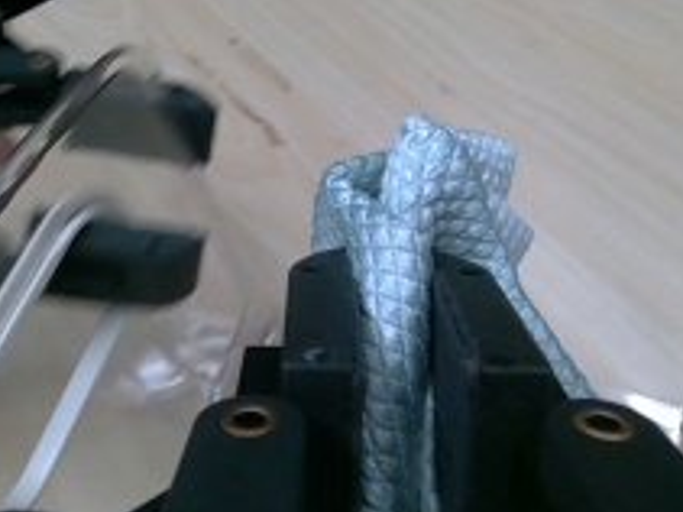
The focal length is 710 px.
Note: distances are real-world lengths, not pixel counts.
The direct distance between point <276, 215> and point <513, 465> works out to 243 millimeters.
The camera is separated from point <360, 270> by 99 millimeters.
The distance between the lens and point <548, 484> is 66 millimeters.
Along the camera's viewing axis, point <276, 215> is 310 millimeters out.
Of point <593, 150> and point <513, 465>, the shallower in depth is point <513, 465>.
From the lens, point <655, 377> is about 251 millimeters away.
Measured in 3D, the distance from point <561, 267> to point <593, 150> is 64 millimeters.
